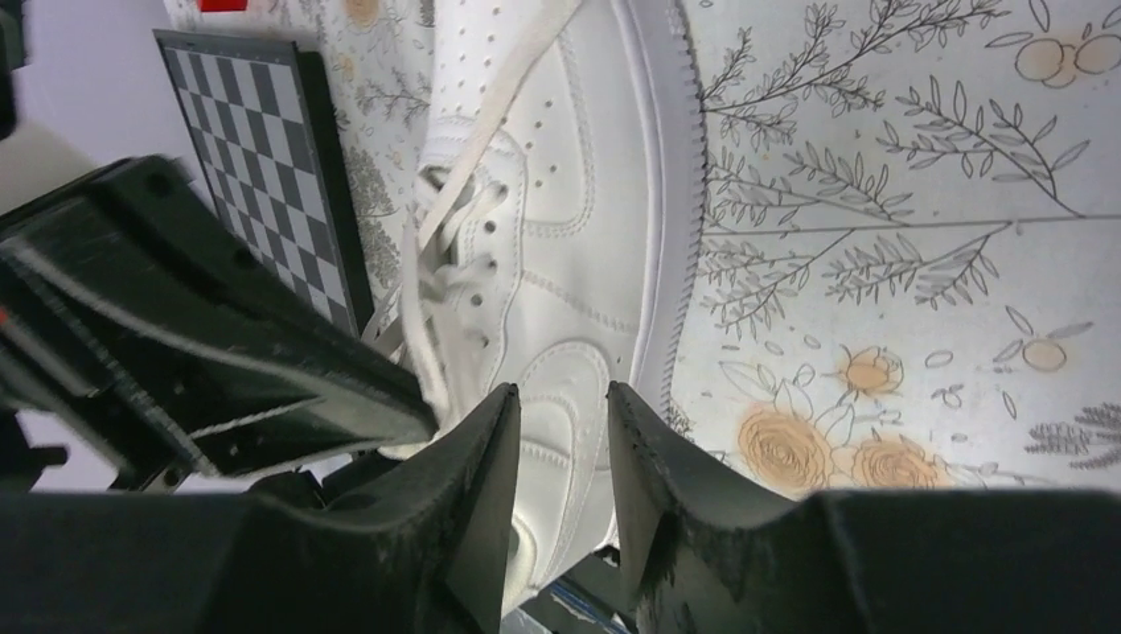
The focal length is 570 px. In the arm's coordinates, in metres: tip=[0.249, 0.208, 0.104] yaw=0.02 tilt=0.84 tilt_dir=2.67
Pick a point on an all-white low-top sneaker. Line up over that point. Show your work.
All-white low-top sneaker: pixel (554, 227)
Where the gripper would land: (755, 276)
Gap right in the picture ≈ -0.047 m
Gap up in the picture ≈ 0.023 m
Picture right, in the arm's axes = (cos(yaw), sin(yaw)) = (cos(0.02), sin(0.02)) = (1.000, 0.020)
Picture up, in the arm's axes = (-sin(yaw), cos(yaw)) = (-0.020, 1.000)
Move = gap right * picture right + gap up * picture up = -0.047 * (1.000, 0.020) + 0.023 * (-0.020, 1.000) = (-0.047, 0.022) m
New position = tip + move = (0.249, 0.208) + (-0.047, 0.022) = (0.202, 0.230) m
Length of the move = sqrt((-0.047)^2 + 0.022^2) = 0.052 m
Lined up before the move (within 0.02 m)? 0.052 >= 0.02, so no
